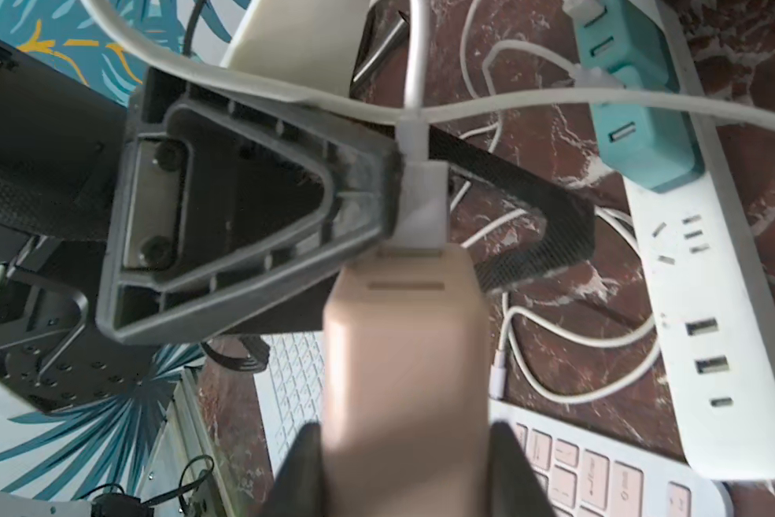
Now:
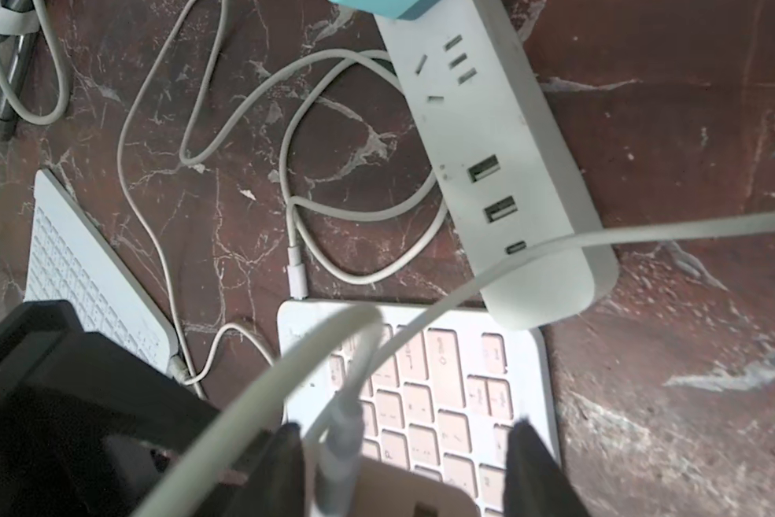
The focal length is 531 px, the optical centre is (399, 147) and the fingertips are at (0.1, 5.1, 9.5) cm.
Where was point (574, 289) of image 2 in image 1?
out of view
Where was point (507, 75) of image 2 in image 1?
[737, 257]
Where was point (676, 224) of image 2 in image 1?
out of view
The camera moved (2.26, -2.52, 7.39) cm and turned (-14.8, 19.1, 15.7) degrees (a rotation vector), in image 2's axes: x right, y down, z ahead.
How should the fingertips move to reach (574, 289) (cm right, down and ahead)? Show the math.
Same point in image 1: out of view, so can't triangulate
Estimated depth ~ 16.7 cm
Right of the camera ~ 5.5 cm
Down from the camera ~ 4.2 cm
From the fingertips = (right, down, depth) - fingertips = (5.5, 4.2, 16.7) - (0.1, 5.1, 9.5) = (5.4, -0.9, 7.2) cm
Would closing now pinch that exact spot? no
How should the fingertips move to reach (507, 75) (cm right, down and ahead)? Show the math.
Same point in image 1: (737, 257)
Lens distortion: small, but non-square pixels can throw off triangulation
Estimated depth ~ 17.9 cm
Right of the camera = (x - centre x) * depth / focal length = (507 - 399) * 17.9 / 531 = 3.6 cm
Down from the camera = (y - centre y) * depth / focal length = (75 - 147) * 17.9 / 531 = -2.4 cm
From the fingertips = (right, down, depth) - fingertips = (3.6, -2.4, 17.9) - (0.1, 5.1, 9.5) = (3.5, -7.5, 8.4) cm
Would closing now pinch that exact spot? no
